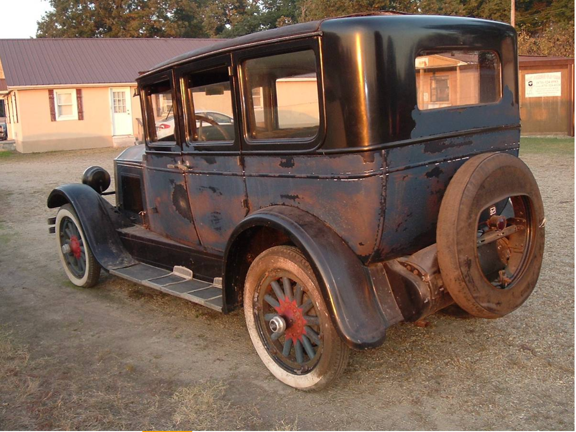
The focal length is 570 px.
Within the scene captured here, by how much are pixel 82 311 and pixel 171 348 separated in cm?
122

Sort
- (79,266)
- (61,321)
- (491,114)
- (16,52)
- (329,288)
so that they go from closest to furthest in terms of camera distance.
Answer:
(329,288) → (491,114) → (61,321) → (79,266) → (16,52)

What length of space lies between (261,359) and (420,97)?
184 centimetres

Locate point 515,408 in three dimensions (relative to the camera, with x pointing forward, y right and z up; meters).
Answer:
(3.01, 1.19, -1.01)

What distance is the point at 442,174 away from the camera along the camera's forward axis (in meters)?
3.29

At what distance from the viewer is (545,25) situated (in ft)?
102

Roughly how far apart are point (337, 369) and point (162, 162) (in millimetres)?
2197

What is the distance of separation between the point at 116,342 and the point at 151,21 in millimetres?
38451

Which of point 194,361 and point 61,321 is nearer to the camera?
point 194,361

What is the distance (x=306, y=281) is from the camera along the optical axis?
317cm

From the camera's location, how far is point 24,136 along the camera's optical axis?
21.9 meters

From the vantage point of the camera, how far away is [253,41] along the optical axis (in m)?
3.37

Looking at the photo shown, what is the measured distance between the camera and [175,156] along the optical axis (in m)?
4.28

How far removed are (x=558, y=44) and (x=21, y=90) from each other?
22.2 meters

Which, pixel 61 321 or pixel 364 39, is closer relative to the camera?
pixel 364 39

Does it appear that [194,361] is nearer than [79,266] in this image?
Yes

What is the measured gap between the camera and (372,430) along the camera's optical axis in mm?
2889

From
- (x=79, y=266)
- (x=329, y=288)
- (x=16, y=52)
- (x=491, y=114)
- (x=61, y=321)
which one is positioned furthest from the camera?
(x=16, y=52)

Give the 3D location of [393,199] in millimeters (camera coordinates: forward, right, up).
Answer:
(3059, 561, 88)

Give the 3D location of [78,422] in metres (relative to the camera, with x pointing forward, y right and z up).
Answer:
(3.07, -1.12, -1.10)

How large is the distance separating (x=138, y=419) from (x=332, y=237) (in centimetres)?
143

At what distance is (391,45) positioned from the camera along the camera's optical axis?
3020 millimetres

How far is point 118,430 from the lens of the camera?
3.00 meters
